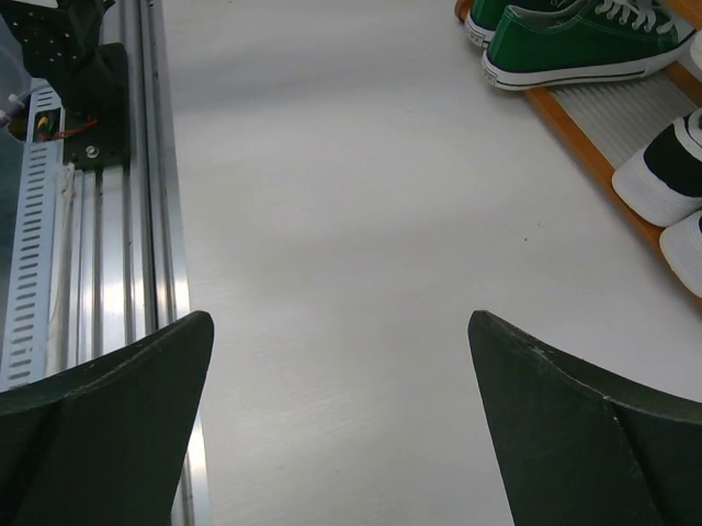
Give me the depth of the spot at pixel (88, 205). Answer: About 0.454m
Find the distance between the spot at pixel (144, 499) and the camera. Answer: About 0.099m
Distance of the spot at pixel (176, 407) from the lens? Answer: About 0.117m
